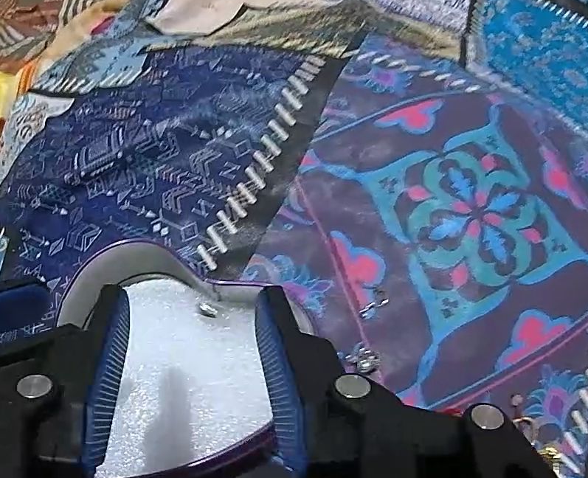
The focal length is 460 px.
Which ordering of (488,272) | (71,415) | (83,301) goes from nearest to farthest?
(71,415) → (83,301) → (488,272)

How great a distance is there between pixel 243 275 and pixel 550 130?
0.20m

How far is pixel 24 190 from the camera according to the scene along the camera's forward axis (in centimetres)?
24.8

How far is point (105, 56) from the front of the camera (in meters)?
0.34

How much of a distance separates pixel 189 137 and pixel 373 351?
0.15 meters

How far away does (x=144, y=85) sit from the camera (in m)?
0.28

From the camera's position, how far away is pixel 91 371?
8.2cm

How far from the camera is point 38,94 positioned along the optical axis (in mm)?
346

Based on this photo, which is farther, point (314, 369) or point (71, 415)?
point (314, 369)

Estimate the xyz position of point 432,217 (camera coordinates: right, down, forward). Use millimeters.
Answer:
(67, -9, 211)

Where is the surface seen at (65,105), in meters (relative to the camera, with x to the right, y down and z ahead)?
(-0.187, -0.110, 0.332)

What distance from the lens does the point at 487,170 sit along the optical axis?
218 millimetres

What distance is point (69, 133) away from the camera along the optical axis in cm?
29.0

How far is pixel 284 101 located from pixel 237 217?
73 mm

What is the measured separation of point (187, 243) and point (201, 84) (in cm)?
10.2

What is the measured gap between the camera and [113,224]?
0.718 ft

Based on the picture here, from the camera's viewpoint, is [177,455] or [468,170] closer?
[177,455]

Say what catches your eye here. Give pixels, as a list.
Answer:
- stud (206,310)
